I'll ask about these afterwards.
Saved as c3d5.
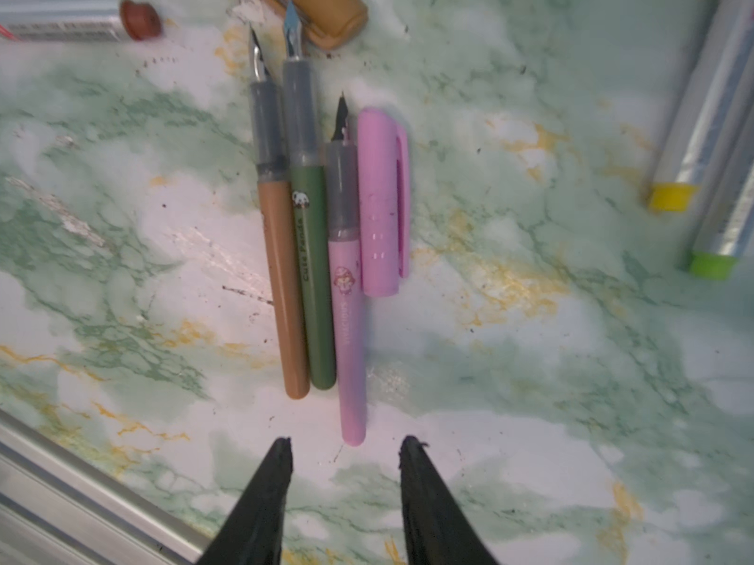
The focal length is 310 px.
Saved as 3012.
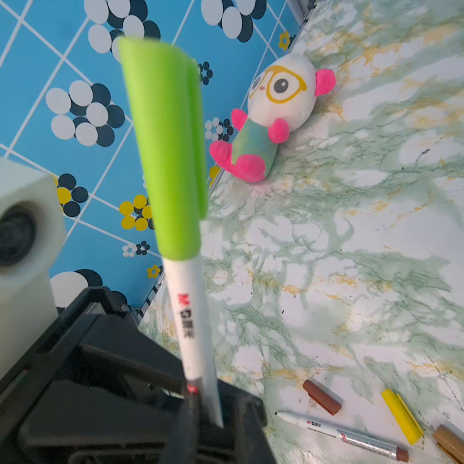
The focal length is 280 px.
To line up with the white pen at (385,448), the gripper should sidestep right.
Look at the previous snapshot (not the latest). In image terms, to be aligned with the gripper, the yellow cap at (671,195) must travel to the left.
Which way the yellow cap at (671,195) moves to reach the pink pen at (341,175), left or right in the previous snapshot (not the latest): left.
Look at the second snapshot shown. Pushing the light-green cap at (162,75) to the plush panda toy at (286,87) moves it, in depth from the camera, farther
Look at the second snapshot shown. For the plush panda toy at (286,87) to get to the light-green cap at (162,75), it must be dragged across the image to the left.
